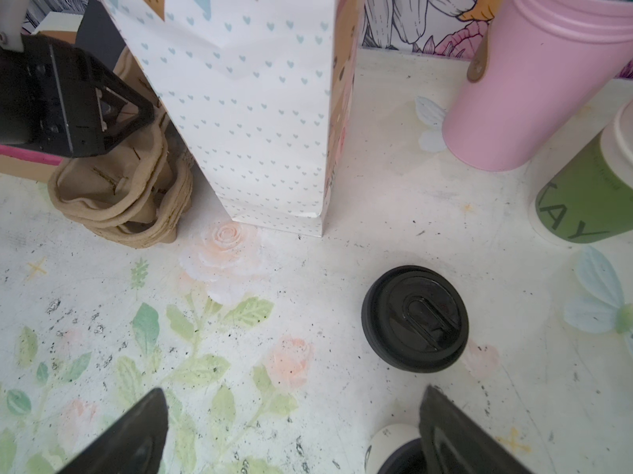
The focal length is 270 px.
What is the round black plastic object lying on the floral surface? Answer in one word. Lid
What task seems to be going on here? The gripper seems to be handling takeaway coffee cups and their lids.
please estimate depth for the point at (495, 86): 265 mm
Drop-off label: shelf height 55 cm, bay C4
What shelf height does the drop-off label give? 55 cm
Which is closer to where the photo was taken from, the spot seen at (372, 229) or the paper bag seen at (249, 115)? The paper bag
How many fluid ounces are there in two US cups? Two US cups hold 16 US fluid ounces.
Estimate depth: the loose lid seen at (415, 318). 235 mm
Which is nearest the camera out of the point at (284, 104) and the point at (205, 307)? The point at (284, 104)
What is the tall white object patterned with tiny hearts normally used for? Carrying things
